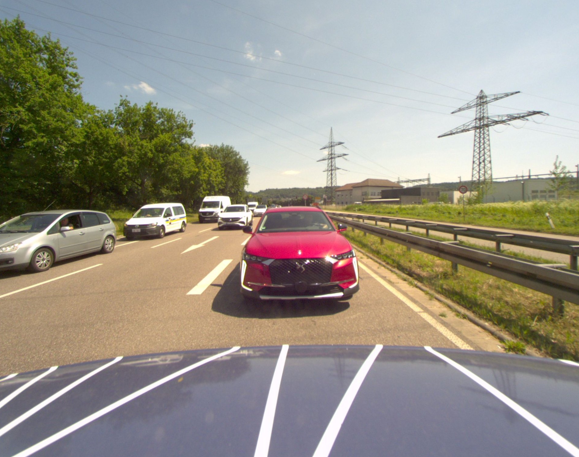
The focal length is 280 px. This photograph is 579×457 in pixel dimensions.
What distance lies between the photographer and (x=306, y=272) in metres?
3.72

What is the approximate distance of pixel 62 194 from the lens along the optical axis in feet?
85.3

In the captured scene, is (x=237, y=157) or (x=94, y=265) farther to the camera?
(x=237, y=157)

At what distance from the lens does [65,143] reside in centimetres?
1964

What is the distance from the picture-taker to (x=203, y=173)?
106 feet

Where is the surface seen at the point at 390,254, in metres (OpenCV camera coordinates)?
(2.90, 0.73, 8.12)

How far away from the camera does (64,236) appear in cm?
776

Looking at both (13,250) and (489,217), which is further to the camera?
(489,217)

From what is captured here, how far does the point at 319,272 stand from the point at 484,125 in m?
64.8

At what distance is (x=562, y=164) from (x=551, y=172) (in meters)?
0.99

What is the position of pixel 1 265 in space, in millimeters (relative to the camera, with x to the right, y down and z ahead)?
(-6536, 825, 6271)

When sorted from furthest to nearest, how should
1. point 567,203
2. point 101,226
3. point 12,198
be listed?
point 567,203 > point 12,198 > point 101,226

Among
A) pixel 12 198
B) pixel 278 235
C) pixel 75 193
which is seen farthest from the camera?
pixel 75 193

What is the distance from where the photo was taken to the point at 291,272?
3719mm

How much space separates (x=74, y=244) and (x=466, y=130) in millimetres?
68596

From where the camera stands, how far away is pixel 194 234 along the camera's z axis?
16185mm

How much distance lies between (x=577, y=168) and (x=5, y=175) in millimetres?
119512

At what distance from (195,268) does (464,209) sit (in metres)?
33.0

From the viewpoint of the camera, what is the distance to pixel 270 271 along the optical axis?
3.80m

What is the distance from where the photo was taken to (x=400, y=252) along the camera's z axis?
827 centimetres

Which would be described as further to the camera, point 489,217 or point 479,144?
point 479,144

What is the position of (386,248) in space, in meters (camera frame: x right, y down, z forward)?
(3.12, 0.62, 9.12)

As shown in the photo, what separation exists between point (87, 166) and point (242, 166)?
30655mm
